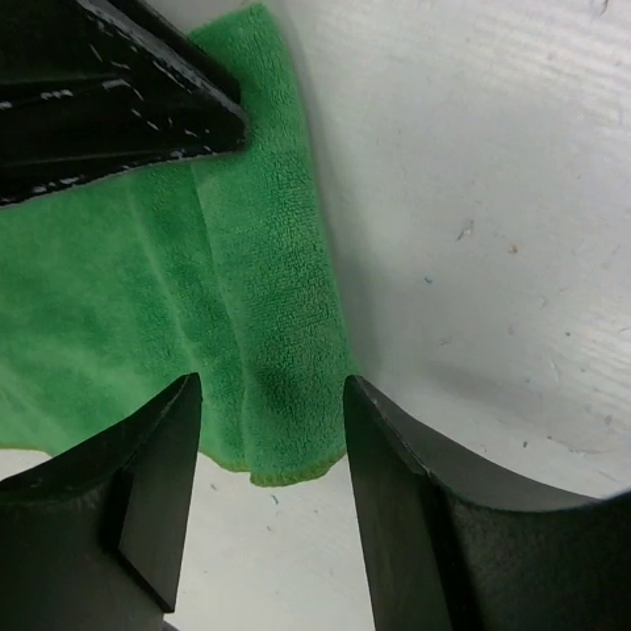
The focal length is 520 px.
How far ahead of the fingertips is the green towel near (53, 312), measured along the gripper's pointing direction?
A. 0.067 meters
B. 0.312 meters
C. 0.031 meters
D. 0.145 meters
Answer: A.
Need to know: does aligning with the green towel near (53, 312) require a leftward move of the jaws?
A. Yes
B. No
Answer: A.
